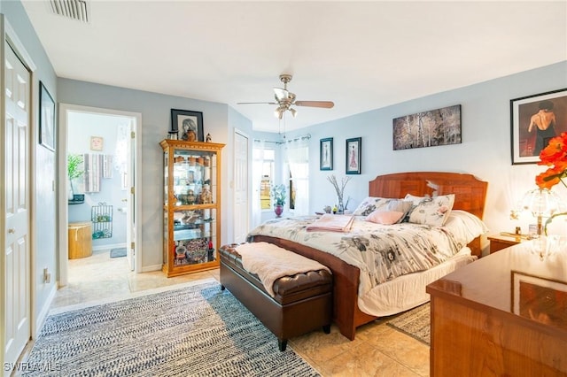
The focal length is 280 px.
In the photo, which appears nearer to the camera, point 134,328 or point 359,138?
point 134,328

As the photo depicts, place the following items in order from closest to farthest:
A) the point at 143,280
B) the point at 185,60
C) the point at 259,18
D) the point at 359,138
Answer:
the point at 259,18 < the point at 185,60 < the point at 143,280 < the point at 359,138

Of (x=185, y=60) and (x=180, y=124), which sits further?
(x=180, y=124)

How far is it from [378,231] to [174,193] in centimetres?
267

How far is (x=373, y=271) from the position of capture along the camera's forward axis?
7.45 feet

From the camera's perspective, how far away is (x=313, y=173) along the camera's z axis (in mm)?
6008

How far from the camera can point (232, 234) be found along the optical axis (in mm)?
4594

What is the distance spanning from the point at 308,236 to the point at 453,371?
1884mm

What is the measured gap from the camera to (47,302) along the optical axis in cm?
274

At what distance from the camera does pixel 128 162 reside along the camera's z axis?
162 inches

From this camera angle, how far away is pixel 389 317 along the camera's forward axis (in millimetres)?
2592

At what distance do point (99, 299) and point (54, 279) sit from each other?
68 centimetres

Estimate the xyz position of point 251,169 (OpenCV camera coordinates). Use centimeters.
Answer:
(-63, -37, 543)

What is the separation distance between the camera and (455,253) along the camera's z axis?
2.97 meters

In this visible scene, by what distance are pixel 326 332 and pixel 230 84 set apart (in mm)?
2985

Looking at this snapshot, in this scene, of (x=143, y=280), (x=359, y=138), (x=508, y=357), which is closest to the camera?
(x=508, y=357)

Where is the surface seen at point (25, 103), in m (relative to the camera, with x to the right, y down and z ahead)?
(-1.99, -0.66, 2.13)

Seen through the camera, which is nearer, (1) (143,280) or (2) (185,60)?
(2) (185,60)

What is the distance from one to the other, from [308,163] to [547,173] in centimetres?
525

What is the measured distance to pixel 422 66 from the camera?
116 inches

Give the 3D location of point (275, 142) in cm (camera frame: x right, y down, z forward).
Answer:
(-19, -114, 694)

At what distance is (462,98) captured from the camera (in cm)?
358

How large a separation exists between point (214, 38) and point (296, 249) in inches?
82.9
